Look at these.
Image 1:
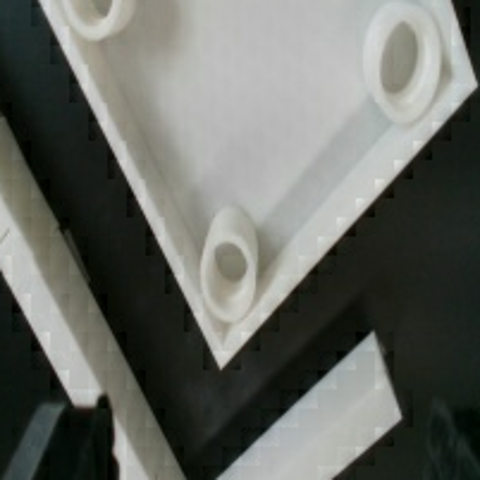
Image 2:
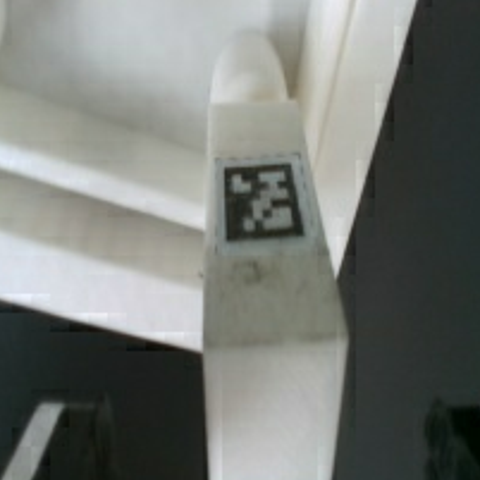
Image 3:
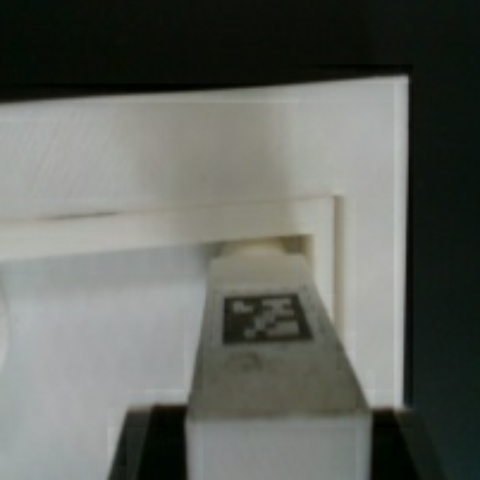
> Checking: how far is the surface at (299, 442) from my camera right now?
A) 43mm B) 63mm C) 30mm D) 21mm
B
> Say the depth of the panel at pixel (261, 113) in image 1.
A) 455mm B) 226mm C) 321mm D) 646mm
B
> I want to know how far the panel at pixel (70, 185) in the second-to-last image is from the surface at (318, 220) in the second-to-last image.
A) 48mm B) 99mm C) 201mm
B
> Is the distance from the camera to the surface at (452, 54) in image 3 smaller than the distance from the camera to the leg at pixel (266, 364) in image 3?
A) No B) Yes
A
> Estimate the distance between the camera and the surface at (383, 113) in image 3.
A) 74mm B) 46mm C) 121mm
C
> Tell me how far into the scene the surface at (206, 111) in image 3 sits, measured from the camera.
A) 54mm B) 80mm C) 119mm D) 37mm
C
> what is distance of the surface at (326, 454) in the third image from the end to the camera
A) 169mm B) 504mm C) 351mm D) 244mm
D
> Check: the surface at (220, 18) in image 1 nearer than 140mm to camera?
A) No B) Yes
A
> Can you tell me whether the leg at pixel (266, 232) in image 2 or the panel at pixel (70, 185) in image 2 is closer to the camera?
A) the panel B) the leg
B
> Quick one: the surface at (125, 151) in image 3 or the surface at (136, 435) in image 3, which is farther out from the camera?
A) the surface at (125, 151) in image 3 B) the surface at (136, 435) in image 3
A
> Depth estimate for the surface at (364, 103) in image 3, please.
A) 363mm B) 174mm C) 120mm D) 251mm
C
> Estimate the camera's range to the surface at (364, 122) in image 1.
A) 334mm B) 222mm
B
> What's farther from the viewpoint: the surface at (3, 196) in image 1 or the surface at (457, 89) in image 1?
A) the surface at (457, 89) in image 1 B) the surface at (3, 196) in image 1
B
